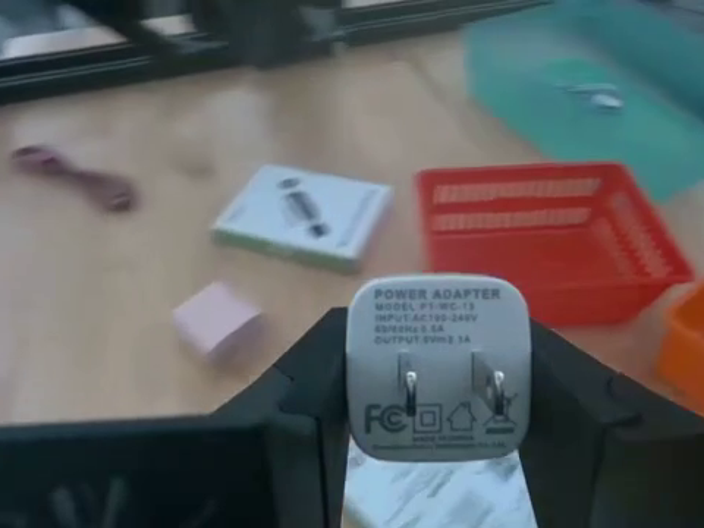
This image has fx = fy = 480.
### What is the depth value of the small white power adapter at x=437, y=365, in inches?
3.1 inches.

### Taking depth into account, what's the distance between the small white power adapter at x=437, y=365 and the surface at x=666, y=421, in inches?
1.3 inches.

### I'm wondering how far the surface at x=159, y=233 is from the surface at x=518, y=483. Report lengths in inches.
12.2 inches.

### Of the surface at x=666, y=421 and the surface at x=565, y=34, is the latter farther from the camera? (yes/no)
Yes.

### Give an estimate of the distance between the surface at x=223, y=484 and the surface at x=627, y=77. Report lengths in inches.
24.3 inches.

